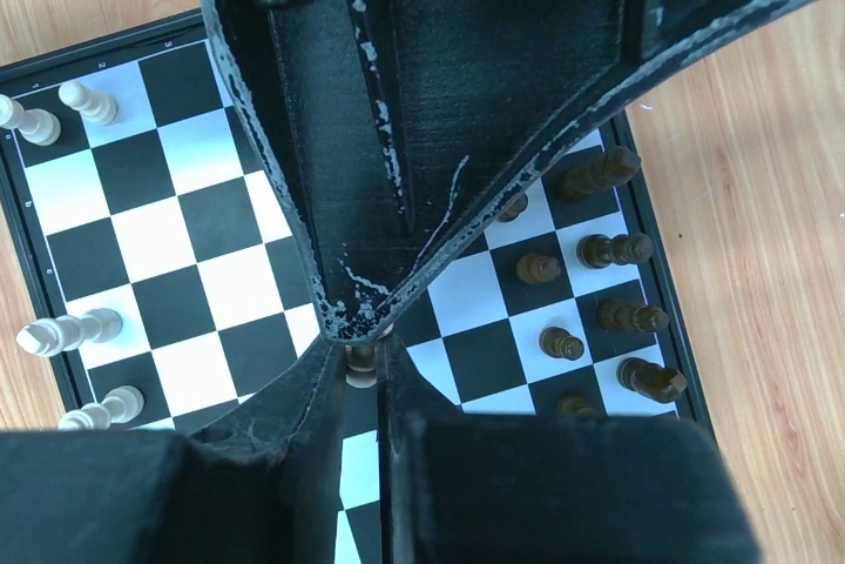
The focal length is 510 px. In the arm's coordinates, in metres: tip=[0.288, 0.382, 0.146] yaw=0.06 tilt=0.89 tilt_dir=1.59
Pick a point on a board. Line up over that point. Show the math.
Board: pixel (150, 232)
Going straight down, the gripper lands at: (363, 316)
Error right in the image: about -0.108 m
Error up in the image: about 0.044 m
Image right, in the arm's axes = (cos(yaw), sin(yaw)) = (cos(0.06), sin(0.06)) = (0.998, 0.060)
Image up, in the arm's axes = (-sin(yaw), cos(yaw)) = (-0.060, 0.998)
Move = error right * image right + error up * image up = -0.108 * (0.998, 0.060) + 0.044 * (-0.060, 0.998) = (-0.110, 0.037) m
Target = tip + move = (0.288, 0.382) + (-0.110, 0.037) = (0.178, 0.419) m
Length of the move = sqrt((-0.110)^2 + 0.037^2) = 0.116 m
Lined up before the move (within 0.02 m)? 0.116 >= 0.02, so no
